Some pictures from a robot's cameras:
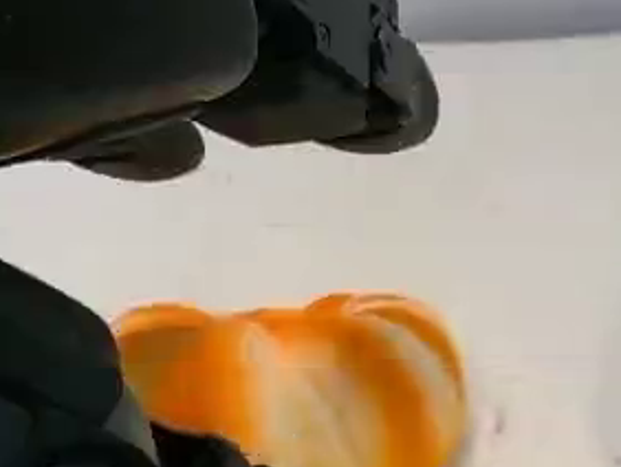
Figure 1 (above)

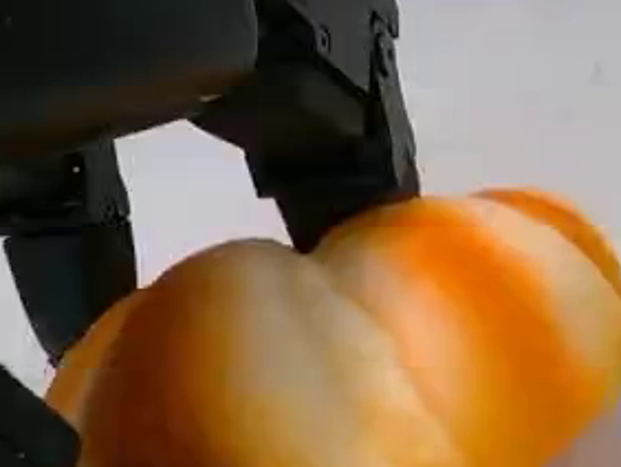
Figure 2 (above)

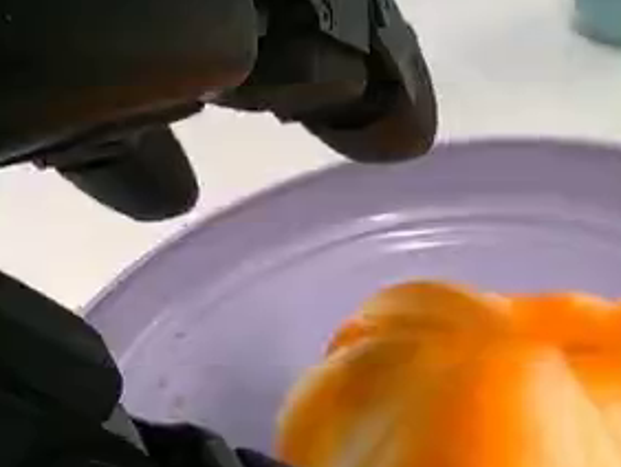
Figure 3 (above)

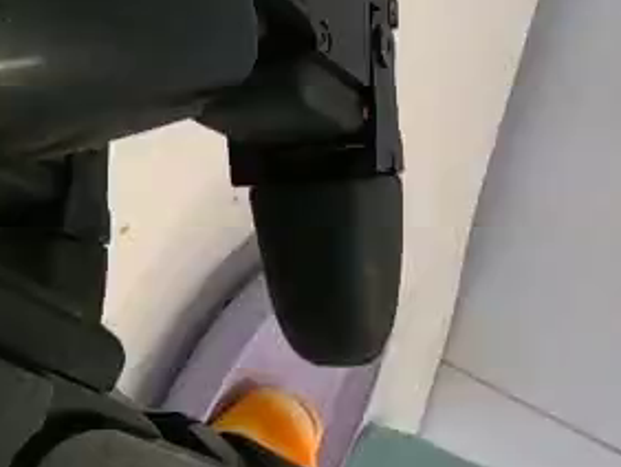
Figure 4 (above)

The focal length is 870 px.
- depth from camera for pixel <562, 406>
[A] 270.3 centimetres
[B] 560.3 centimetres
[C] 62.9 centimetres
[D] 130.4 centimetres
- C
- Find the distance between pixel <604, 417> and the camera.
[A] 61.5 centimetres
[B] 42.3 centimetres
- A
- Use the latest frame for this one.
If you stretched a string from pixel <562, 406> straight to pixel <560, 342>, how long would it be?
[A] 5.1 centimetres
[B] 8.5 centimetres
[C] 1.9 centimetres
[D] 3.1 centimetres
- A
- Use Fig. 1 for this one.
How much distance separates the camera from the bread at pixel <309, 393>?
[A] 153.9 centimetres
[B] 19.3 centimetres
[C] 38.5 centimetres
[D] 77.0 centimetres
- B
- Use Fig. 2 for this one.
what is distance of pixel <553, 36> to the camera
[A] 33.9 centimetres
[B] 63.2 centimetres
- A
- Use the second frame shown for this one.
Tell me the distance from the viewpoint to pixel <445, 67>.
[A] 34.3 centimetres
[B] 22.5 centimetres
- A
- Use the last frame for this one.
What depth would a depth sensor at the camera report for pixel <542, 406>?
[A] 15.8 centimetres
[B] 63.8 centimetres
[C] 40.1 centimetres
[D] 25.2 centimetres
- B
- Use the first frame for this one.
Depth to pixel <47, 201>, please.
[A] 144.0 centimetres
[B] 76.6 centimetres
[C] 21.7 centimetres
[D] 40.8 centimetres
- D
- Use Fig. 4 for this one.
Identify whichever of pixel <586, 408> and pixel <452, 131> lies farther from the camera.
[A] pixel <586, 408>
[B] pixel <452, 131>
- A
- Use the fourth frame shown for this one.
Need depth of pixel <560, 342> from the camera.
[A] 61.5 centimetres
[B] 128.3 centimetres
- A
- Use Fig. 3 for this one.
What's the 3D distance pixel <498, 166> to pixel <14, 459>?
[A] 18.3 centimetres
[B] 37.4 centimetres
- A
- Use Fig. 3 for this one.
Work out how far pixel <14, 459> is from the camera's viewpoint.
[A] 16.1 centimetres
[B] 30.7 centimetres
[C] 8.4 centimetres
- C
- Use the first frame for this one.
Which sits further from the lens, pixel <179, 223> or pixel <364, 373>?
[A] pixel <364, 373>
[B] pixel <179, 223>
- B
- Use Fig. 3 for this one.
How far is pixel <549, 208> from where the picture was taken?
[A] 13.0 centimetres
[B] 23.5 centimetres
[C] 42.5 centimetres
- B
